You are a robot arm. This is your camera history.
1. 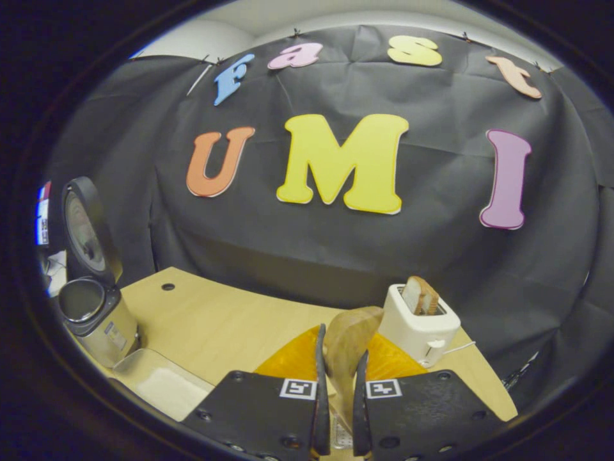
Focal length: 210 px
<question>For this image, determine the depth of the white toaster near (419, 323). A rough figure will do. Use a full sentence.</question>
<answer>Looking through the camera, the white toaster near (419, 323) is about 30 cm away.</answer>
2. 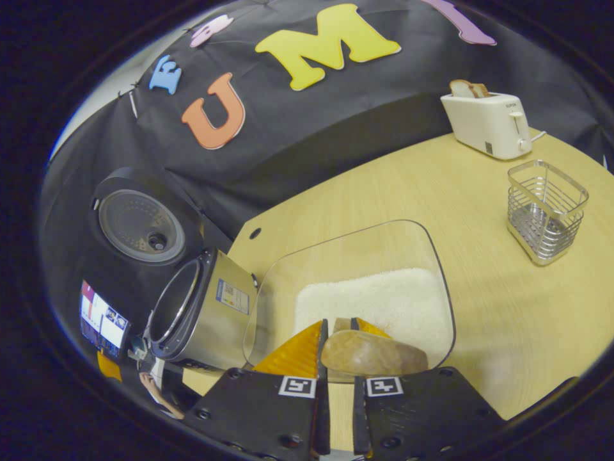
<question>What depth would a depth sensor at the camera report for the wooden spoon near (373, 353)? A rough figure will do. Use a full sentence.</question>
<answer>The z-distance from the camera to the wooden spoon near (373, 353) is 9 cm.</answer>
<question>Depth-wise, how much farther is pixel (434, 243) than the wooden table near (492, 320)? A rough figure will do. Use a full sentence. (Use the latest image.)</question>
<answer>Subtracting the depth of the wooden table near (492, 320) from that of pixel (434, 243) gives 13 cm.</answer>
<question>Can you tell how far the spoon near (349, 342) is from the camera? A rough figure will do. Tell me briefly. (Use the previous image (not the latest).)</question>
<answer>The depth of the spoon near (349, 342) is 9 cm.</answer>
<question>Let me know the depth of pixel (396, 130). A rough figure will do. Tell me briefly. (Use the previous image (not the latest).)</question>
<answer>The camera sees pixel (396, 130) at a depth of 46 cm.</answer>
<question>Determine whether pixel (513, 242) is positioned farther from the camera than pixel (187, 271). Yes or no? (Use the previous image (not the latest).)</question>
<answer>no</answer>
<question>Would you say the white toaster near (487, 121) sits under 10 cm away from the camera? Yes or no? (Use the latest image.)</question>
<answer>no</answer>
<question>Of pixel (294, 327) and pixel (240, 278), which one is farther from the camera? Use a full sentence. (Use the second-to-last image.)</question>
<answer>Between pixel (294, 327) and pixel (240, 278), the one that lies farther from the camera is pixel (240, 278).</answer>
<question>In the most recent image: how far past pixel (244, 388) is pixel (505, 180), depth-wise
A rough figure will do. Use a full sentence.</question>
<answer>From the viewpoint, pixel (505, 180) is farther than pixel (244, 388) by approximately 19 cm.</answer>
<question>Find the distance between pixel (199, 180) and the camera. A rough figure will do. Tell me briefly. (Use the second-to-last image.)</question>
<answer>Pixel (199, 180) has a depth from the camera of 74 cm.</answer>
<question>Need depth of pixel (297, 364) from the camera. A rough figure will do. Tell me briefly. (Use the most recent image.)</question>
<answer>The distance from the camera to pixel (297, 364) is 9 cm.</answer>
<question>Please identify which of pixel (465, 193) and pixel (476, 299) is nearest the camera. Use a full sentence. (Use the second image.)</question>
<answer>Of pixel (465, 193) and pixel (476, 299), the shallower in depth is pixel (476, 299).</answer>
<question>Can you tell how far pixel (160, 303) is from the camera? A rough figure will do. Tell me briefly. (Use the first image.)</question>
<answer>The photo places pixel (160, 303) at a depth of 52 cm.</answer>
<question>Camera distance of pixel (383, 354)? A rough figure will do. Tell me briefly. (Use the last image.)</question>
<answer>The photo places pixel (383, 354) at a depth of 9 cm.</answer>
